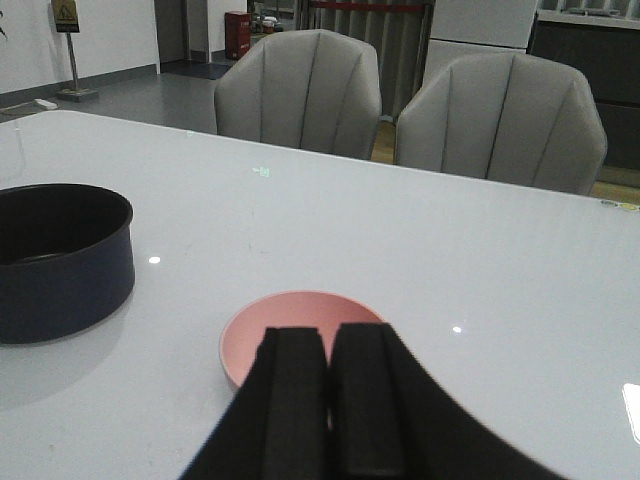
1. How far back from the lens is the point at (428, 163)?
around 1258 mm
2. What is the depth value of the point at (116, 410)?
around 379 mm
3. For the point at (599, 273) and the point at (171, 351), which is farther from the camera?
the point at (599, 273)
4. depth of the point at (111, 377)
around 408 mm
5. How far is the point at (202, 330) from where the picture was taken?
around 466 mm
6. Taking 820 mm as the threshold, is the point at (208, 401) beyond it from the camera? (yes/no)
no
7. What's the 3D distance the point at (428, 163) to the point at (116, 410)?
around 1025 mm
